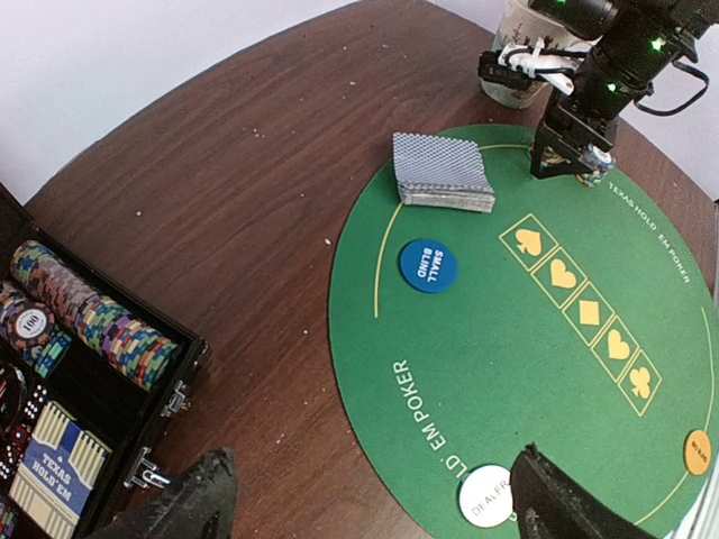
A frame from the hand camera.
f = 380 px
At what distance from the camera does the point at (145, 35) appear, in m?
0.299

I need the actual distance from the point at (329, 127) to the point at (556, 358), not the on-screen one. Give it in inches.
12.3

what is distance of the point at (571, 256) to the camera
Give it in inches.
13.4

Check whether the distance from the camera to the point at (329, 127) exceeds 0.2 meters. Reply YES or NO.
YES

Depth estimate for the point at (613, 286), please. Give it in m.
0.334

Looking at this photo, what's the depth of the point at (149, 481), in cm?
19.2

